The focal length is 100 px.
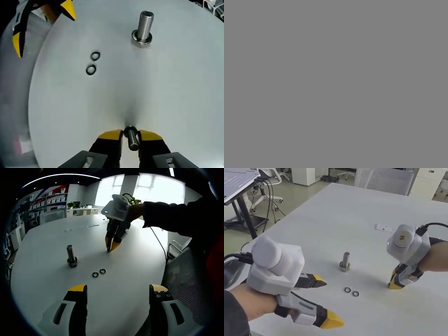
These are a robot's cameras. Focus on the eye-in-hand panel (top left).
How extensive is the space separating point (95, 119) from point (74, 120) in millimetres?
38

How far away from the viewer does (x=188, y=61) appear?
0.138 m

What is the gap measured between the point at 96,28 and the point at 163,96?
0.191m

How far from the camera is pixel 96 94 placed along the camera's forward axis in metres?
0.145

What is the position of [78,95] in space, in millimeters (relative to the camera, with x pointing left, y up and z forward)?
(56, -18, 148)

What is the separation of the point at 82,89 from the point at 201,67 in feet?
0.786

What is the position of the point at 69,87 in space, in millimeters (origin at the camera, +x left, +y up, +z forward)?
(75, -5, 155)

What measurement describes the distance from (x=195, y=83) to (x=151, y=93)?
96mm

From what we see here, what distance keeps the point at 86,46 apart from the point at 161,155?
0.198m

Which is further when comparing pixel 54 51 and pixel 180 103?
pixel 54 51

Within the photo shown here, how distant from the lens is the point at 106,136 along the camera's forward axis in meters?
0.084

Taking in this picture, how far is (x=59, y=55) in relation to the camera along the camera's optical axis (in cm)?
17.9

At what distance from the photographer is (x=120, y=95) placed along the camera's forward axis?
0.139 m

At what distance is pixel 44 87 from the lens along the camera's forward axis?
0.543 feet

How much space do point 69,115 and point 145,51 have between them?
0.555 feet

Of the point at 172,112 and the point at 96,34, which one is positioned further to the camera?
the point at 96,34

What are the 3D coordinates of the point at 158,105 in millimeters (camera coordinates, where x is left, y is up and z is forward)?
(-69, -31, 128)

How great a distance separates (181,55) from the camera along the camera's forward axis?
0.143m

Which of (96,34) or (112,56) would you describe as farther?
(96,34)

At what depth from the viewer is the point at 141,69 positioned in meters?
0.145

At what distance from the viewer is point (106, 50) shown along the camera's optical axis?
16.3 cm
